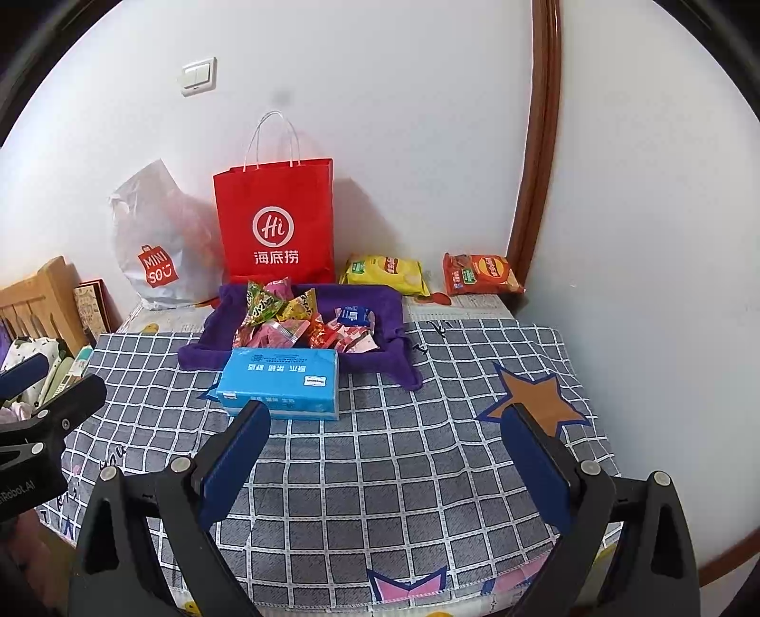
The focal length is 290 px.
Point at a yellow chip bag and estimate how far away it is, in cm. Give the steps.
Location: (402, 275)
Opposite edges: (345, 268), (423, 279)
Span in the image = sqrt((423 - 345)**2 + (279 - 268)**2) = 79 px
Real span ~ 16.9 cm
Distance = focal length * real span / span in the image = 290 * 16.9 / 79 = 62.0 cm
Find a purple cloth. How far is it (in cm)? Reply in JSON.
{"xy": [209, 354], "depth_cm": 39.1}
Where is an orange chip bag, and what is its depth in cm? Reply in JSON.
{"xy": [465, 273], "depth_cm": 65.4}
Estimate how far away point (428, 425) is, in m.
0.37
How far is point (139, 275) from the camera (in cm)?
46.8
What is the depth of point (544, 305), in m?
0.65
